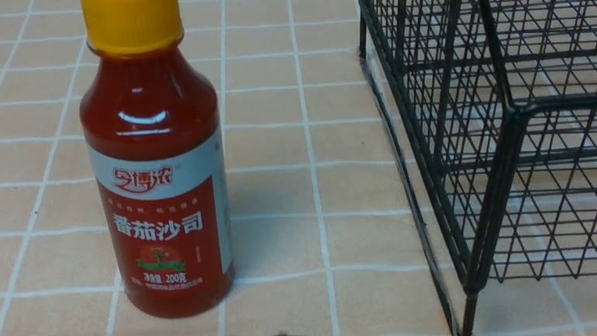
The red-sauce bottle at (158, 158) is at a depth of 25cm.
In this image, the depth of the surface at (111, 292) is roughly 32cm.
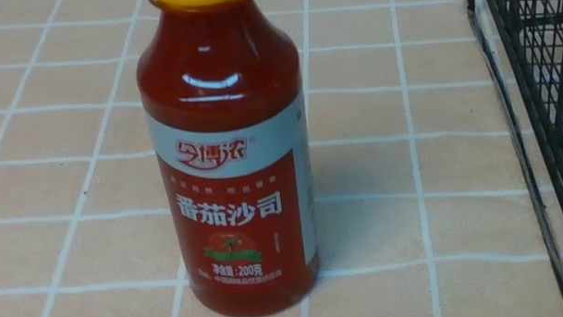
The small bottle at (229, 155) is at a depth of 26cm.
In this image, the depth of the surface at (338, 116) is roughly 40cm.
